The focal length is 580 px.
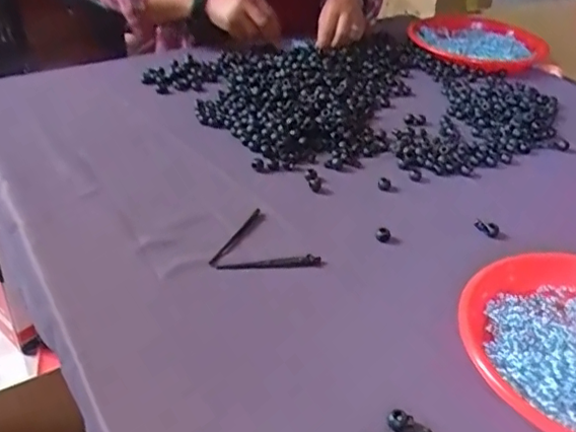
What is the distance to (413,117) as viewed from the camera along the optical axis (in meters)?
0.85

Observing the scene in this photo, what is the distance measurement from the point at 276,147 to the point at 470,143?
0.26 metres

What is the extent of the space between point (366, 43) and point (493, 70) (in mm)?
224

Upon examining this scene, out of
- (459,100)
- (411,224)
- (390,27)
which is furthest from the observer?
(390,27)

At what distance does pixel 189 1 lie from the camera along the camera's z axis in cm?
101.6

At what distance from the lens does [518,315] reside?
1.719 ft

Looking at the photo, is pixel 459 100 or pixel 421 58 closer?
pixel 459 100

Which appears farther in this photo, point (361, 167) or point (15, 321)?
point (15, 321)

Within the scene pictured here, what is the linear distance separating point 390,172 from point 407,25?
0.51 m

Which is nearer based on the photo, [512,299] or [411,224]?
[512,299]

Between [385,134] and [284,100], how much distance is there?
0.496 ft

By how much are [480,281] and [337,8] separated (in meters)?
0.62

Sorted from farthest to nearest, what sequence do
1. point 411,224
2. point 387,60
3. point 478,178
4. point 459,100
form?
point 387,60
point 459,100
point 478,178
point 411,224

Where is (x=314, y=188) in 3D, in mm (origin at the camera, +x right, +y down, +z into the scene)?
(32, -33, 691)

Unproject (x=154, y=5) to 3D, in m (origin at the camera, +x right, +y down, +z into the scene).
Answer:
(-0.229, -0.362, 1.001)

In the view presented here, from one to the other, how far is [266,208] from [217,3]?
0.47 m

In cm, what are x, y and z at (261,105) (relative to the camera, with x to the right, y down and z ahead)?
(-3.8, -15.6, 82.6)

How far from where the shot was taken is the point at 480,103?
880 millimetres

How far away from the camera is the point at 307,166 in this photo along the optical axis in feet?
2.40

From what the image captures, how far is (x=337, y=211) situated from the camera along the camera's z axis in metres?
0.66

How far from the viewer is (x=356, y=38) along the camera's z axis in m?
1.03

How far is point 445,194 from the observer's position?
69.4 cm

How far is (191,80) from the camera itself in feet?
3.07
